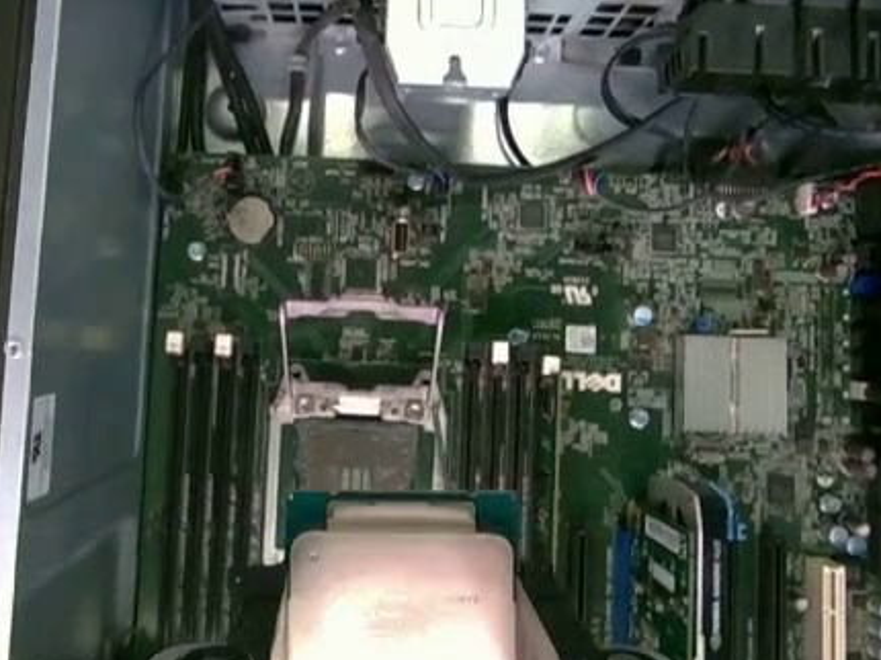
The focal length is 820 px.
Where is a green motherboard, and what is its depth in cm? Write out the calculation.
Location: (619, 351)
Edge pixels: (149, 391), (848, 446)
Apparent size = √((848 − 149)² + (446 − 391)²) = 701 px
Physical size ≈ 30.1 cm
Distance from the camera = focal length × physical size ÷ apparent size = 820 × 30.1 ÷ 701 = 35.2 cm
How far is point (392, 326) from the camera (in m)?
0.35
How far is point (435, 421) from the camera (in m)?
0.34
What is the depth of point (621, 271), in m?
0.35
